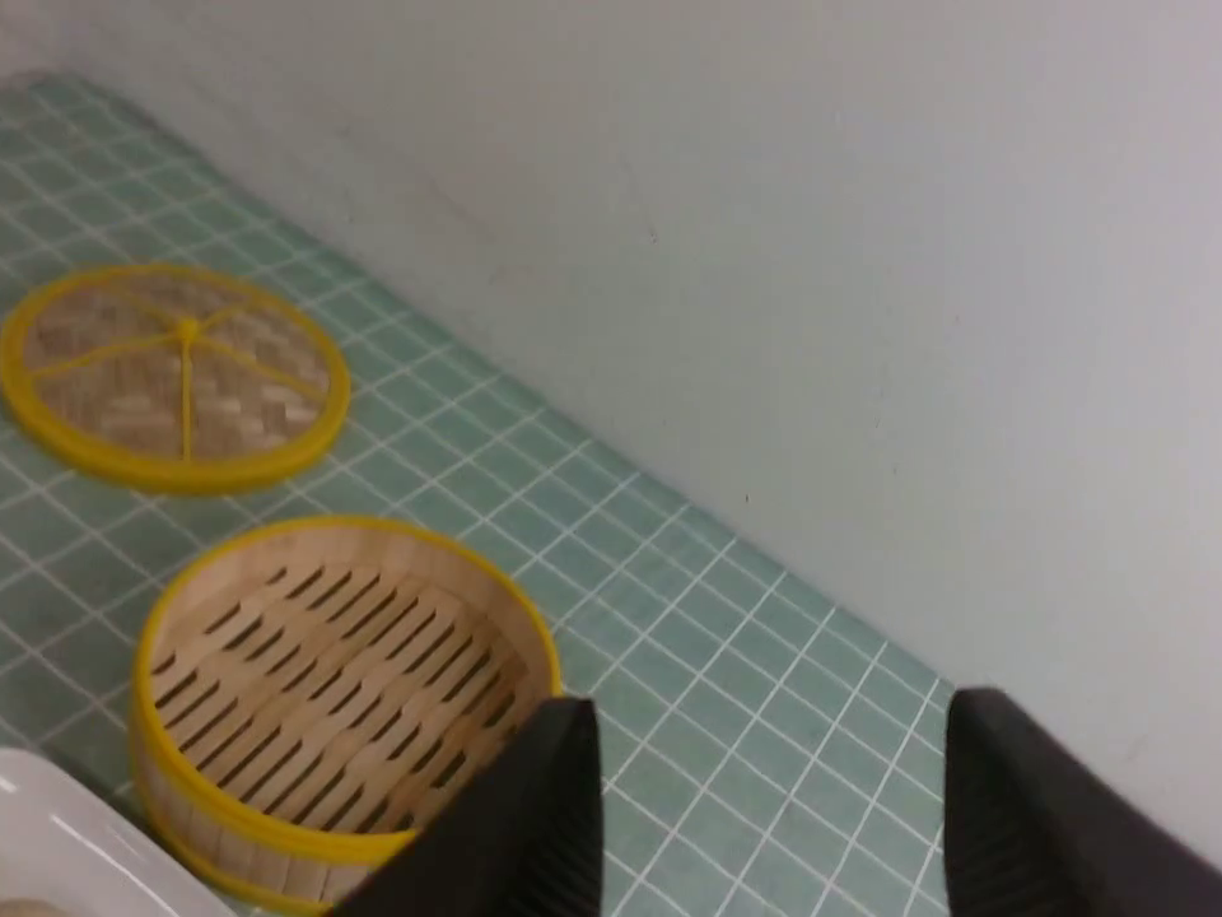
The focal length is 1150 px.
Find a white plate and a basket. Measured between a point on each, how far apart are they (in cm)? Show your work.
White plate: pixel (46, 845), depth ~ 56.6 cm
Basket: pixel (346, 660), depth ~ 68.1 cm
Offset across the image ~ 13.0 cm
Depth offset = 68.1 - 56.6 = 11.5 cm
Distance = sqrt(offset across the image**2 + depth offset**2) = sqrt(13.0**2 + 11.5**2) = 17.4 cm
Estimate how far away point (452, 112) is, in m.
0.864
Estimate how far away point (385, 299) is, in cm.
100.4
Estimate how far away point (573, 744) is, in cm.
10.2
